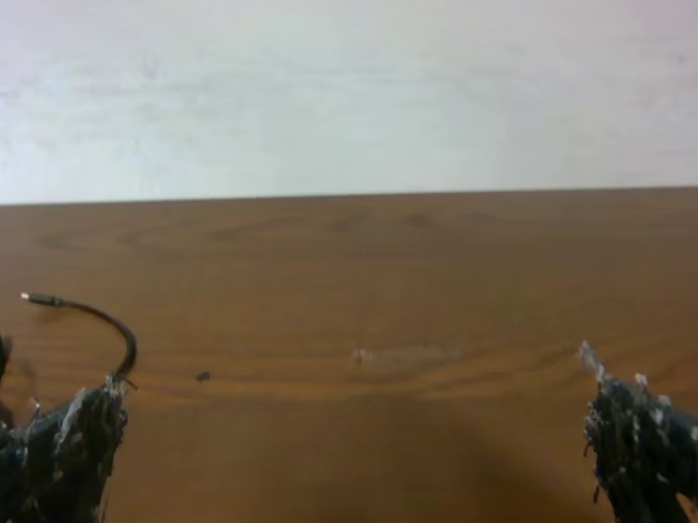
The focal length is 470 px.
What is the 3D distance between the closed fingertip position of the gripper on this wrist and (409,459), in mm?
207

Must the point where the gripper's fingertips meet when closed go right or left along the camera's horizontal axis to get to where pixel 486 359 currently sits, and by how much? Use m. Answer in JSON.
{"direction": "right", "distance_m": 0.104}

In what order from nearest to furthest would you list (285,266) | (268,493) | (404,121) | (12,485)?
(12,485), (268,493), (285,266), (404,121)

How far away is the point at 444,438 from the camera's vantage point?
0.294 m

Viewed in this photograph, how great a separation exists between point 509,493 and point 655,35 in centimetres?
53.5

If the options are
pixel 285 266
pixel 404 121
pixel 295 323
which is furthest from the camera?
pixel 404 121

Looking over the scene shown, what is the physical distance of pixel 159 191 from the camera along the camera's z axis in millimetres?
617

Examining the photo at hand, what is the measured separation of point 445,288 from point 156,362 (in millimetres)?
253

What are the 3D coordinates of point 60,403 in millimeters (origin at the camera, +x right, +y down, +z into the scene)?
(-201, 99, 324)

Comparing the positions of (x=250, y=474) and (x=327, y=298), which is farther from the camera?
(x=327, y=298)

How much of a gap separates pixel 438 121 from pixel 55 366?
1.551 feet

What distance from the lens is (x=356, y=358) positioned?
1.173 feet

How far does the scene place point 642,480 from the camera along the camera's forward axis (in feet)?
0.264

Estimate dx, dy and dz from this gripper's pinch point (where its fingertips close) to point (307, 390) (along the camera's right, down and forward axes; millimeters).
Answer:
(-28, 56, 236)

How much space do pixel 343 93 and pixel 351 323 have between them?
30.0cm

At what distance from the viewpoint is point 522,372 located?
0.341m

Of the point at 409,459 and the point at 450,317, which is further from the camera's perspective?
the point at 450,317

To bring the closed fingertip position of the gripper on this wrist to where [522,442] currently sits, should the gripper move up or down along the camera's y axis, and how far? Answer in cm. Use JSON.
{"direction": "down", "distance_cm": 7.7}

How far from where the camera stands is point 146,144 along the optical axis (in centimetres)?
58.5

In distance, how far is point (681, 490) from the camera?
69mm

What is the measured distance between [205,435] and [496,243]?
1.140 feet

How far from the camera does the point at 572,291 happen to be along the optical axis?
42.7 cm

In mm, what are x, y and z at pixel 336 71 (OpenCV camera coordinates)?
(-14, -220, 546)

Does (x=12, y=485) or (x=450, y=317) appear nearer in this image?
(x=12, y=485)

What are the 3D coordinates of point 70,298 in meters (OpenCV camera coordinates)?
(-0.257, 0.034, 0.432)

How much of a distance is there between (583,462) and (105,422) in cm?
27.9

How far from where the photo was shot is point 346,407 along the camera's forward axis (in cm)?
31.7
